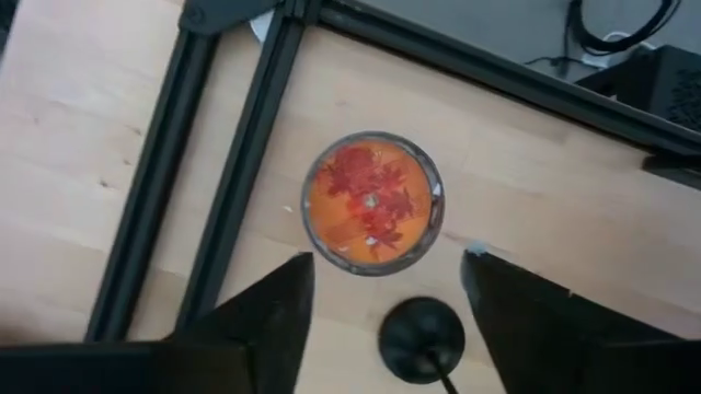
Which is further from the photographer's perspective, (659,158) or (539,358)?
(659,158)

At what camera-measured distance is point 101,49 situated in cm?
23.6

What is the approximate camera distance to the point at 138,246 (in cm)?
24.1

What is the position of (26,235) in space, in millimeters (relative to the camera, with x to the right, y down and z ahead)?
(-225, 24, 242)

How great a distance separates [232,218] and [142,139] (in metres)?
0.081

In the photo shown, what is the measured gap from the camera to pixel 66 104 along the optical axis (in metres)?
0.237

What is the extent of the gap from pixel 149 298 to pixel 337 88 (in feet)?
0.683

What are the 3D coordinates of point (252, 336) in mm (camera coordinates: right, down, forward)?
(-17, 23, 60)

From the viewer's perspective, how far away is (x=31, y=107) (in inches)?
9.36

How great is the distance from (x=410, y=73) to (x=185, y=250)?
0.699ft

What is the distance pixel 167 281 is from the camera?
0.847 feet

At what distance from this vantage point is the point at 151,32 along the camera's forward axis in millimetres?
236

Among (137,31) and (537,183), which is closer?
(137,31)

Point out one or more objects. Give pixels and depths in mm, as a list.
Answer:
- red-filled jar (372, 203): 206 mm

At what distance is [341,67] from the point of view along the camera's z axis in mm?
264

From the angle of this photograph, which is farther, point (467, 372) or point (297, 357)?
point (467, 372)

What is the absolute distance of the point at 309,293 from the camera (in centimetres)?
9.8

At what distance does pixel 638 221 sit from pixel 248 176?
31.7cm
